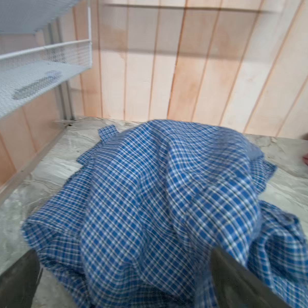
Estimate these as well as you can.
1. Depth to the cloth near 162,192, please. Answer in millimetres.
147 millimetres
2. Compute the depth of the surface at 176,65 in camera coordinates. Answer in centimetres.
41.6 centimetres
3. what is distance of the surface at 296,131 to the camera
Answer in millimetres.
479 millimetres
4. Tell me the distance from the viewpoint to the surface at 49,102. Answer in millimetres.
389 millimetres
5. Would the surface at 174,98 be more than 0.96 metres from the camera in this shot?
No
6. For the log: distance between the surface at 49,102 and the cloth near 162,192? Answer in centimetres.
38.6 centimetres
